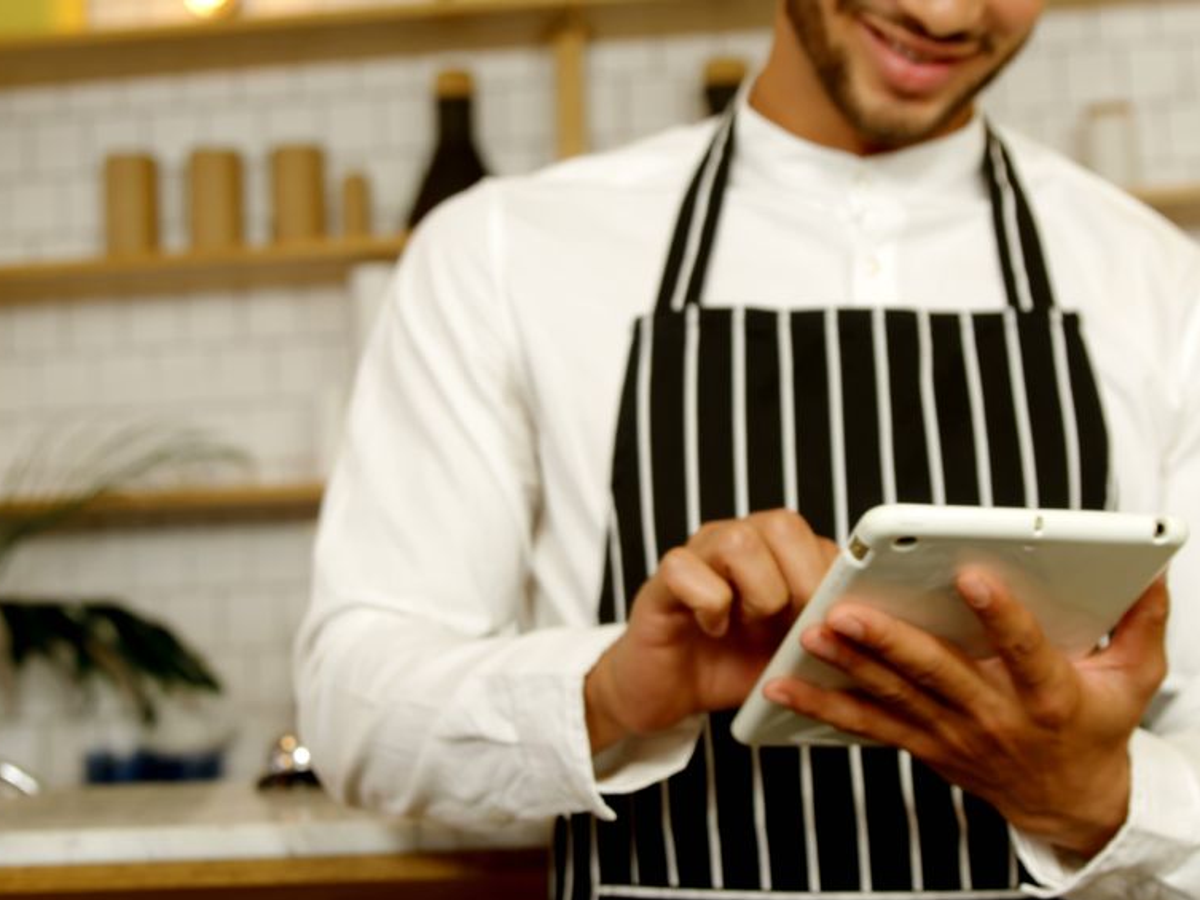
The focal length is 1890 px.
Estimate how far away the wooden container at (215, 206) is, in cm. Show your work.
Edge pixels: (213, 147), (215, 252)
Actual span ≈ 20.1 cm
Apparent span = √((215 − 213)² + (252 − 147)²) = 105 px
Distance from the camera = focal length × actual span / apparent span = 1890 × 20.1 / 105 = 361.8 cm
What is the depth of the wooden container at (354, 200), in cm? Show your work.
Edge pixels: (357, 172), (356, 237)
Actual span ≈ 12.5 cm
Apparent span = √((357 − 356)² + (237 − 172)²) = 65 px
Distance from the camera = focal length × actual span / apparent span = 1890 × 12.5 / 65 = 363.5 cm
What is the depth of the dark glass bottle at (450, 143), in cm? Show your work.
Edge pixels: (447, 69), (414, 229)
Actual span ≈ 31.1 cm
Apparent span = √((447 − 414)² + (229 − 69)²) = 163 px
Distance from the camera = focal length × actual span / apparent span = 1890 × 31.1 / 163 = 360.6 cm
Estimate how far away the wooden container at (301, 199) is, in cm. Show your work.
Edge pixels: (297, 143), (301, 242)
Actual span ≈ 19.0 cm
Apparent span = √((301 − 297)² + (242 − 143)²) = 99 px
Distance from the camera = focal length × actual span / apparent span = 1890 × 19.0 / 99 = 362.7 cm
